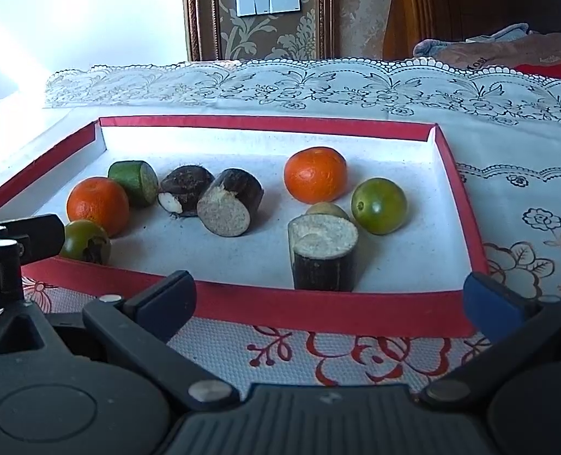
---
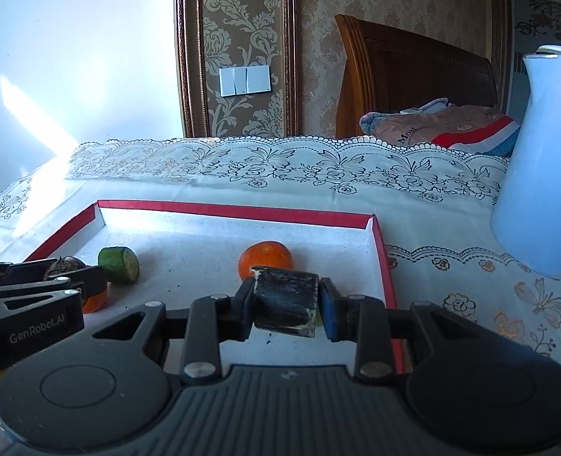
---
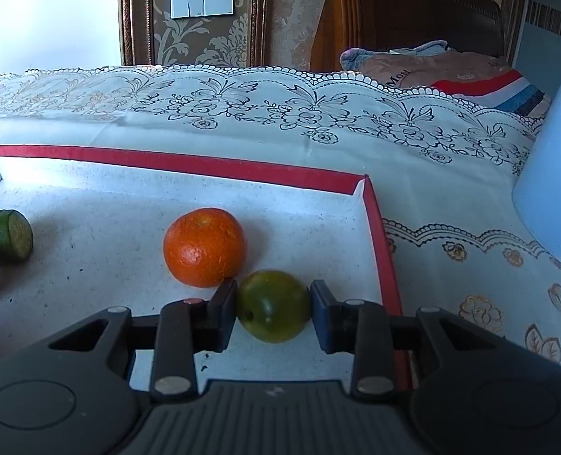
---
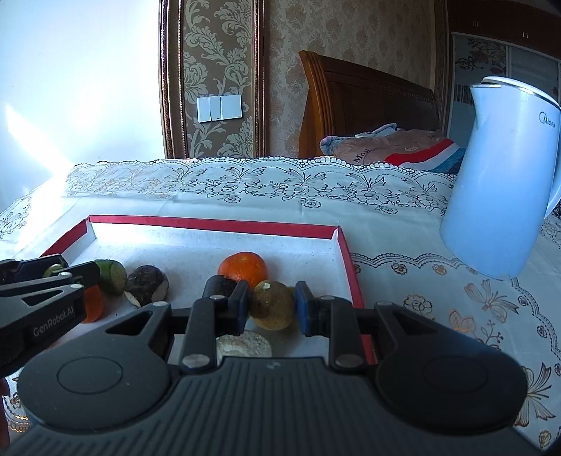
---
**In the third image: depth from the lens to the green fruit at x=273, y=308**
The depth is 13.0 centimeters.

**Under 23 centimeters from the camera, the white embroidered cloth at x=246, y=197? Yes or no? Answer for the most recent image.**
no

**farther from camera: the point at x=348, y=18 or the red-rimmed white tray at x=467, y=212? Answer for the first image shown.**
That would be the point at x=348, y=18.

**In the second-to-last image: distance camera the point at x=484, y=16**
Around 161.8 centimeters.

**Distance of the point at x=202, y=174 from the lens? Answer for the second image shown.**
That's 45.7 centimeters.

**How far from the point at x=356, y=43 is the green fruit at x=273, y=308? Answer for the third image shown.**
~112.1 centimeters

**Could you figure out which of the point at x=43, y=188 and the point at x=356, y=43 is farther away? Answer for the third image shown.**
The more distant is the point at x=356, y=43.

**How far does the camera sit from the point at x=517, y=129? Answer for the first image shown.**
It's roughly 37.7 centimeters from the lens.

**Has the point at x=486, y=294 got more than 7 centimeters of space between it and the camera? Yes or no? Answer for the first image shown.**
yes

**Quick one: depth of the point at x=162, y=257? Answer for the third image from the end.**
Somewhere near 28.5 centimeters.

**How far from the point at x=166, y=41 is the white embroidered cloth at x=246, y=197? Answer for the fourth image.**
66.7 centimeters

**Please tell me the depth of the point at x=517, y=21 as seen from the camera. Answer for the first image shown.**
133.4 centimeters or so.

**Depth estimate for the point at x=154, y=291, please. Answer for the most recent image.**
Maybe 20.4 centimeters.

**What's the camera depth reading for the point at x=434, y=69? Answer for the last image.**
194.2 centimeters from the camera.

